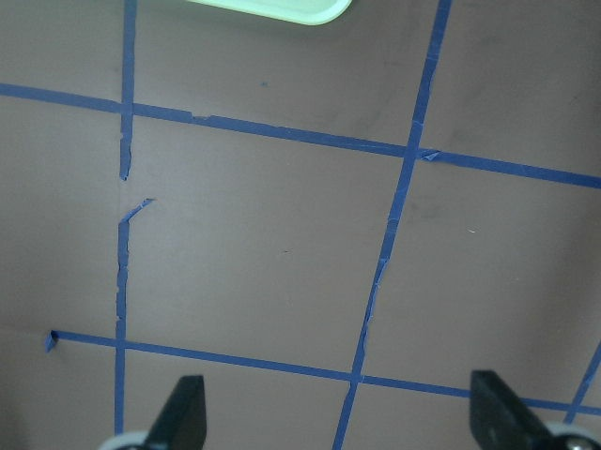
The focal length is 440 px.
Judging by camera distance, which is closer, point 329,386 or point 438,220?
point 438,220

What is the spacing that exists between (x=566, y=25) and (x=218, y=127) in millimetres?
289

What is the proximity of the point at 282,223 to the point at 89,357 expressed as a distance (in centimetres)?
25.0

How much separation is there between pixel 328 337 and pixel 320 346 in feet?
0.04

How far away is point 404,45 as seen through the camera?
346 millimetres

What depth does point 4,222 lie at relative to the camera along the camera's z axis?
0.40 m

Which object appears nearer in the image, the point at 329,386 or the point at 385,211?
the point at 385,211

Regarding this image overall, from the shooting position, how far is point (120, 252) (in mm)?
410

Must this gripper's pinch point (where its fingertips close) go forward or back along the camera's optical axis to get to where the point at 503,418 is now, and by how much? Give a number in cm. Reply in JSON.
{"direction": "back", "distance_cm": 4.0}

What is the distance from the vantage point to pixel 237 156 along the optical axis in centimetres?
37.8

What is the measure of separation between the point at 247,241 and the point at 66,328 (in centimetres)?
21.0

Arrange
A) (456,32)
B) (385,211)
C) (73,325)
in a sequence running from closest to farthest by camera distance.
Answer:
(456,32), (385,211), (73,325)

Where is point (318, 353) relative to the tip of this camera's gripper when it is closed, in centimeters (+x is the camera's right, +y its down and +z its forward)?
(0.5, 7.2, 28.2)

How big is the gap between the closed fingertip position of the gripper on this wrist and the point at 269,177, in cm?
24.8

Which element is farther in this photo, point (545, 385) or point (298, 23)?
point (545, 385)

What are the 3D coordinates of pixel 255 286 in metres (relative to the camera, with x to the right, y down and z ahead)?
(-0.044, 0.057, 0.419)

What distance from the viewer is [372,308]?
0.42m

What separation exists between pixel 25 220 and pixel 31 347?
14.0 cm

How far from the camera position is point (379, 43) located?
1.135ft

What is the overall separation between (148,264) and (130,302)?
0.152ft

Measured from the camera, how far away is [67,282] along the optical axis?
422 millimetres

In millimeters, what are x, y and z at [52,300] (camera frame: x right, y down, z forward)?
(-246, 73, 429)

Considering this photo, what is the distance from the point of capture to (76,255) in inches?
16.22

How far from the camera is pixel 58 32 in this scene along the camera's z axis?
348 millimetres

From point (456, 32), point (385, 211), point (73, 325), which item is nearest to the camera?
point (456, 32)

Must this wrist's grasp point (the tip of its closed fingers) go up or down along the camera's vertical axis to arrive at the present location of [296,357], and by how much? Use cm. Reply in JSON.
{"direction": "down", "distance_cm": 7.6}

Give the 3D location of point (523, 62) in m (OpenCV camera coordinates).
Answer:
(0.178, -0.132, 0.348)
